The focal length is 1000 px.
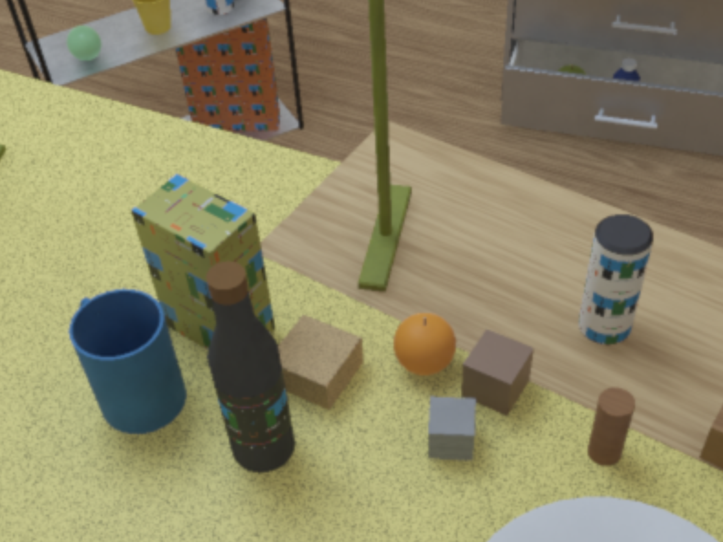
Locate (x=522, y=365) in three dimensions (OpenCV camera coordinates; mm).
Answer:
(149, 87, 925)

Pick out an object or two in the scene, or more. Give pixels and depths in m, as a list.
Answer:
- box (319, 361): 0.954 m
- bottle (248, 376): 0.815 m

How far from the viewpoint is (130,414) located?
0.93 metres

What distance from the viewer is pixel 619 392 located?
86.2 cm

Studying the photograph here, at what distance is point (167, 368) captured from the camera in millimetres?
921

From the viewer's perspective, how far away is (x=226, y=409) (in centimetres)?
85.6

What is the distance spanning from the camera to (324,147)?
2.35m

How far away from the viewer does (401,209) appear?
3.726 ft

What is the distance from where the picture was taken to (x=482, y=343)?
945 millimetres

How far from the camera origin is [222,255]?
0.91m

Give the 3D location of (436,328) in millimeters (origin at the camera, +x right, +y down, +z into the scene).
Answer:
(71, 55, 955)

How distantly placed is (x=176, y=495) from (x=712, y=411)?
0.51 meters
